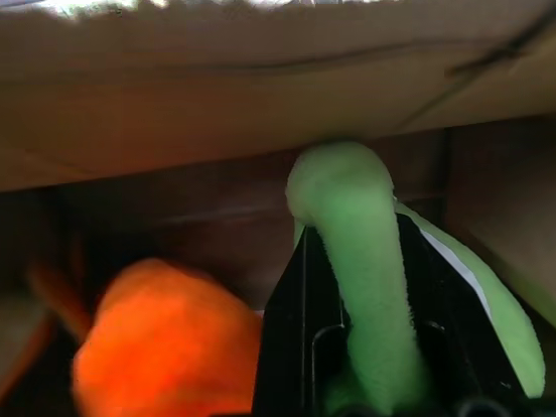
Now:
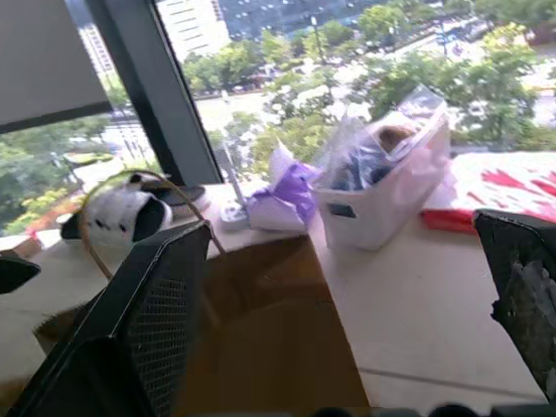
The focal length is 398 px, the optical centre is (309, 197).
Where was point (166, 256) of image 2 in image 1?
on the gripper
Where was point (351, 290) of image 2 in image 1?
out of view
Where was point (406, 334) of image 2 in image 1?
out of view
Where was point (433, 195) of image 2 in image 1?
out of view
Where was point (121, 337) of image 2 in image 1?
on the gripper
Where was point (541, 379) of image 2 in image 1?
on the gripper
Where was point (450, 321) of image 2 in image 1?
out of view
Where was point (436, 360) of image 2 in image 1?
out of view
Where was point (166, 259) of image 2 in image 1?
on the gripper
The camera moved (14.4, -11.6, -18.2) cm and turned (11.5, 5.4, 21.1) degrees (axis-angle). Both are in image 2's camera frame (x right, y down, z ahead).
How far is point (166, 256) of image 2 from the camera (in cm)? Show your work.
In image 1: it moves with the camera, so can't triangulate
Estimated depth ~ 7.8 cm
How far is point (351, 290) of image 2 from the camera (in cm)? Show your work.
In image 1: out of view, so can't triangulate
Estimated depth ~ 44.3 cm
